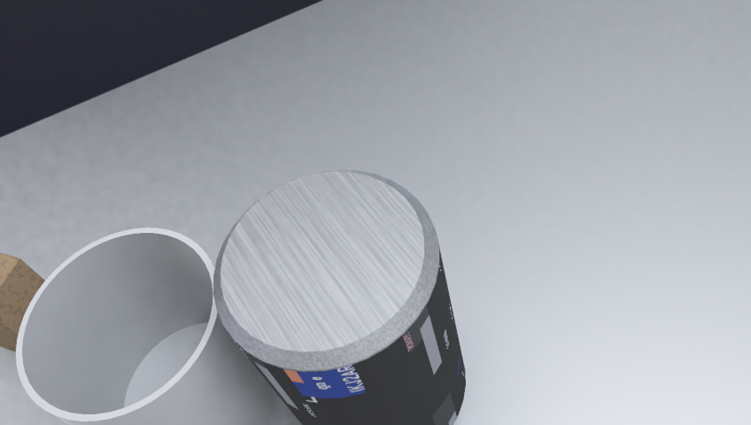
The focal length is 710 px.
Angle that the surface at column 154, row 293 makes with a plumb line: 2°
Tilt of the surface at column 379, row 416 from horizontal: 90°
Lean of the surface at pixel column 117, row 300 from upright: 2°
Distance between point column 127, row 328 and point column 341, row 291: 15 cm
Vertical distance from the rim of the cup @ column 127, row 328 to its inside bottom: 8 cm
